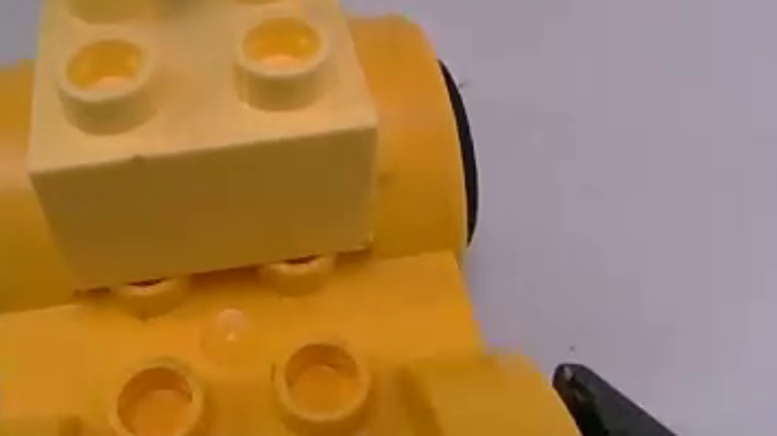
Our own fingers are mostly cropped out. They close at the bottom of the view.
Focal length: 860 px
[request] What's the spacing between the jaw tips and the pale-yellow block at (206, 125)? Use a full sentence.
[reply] The distance separating the pale-yellow block at (206, 125) from the fingertips is 35 mm.
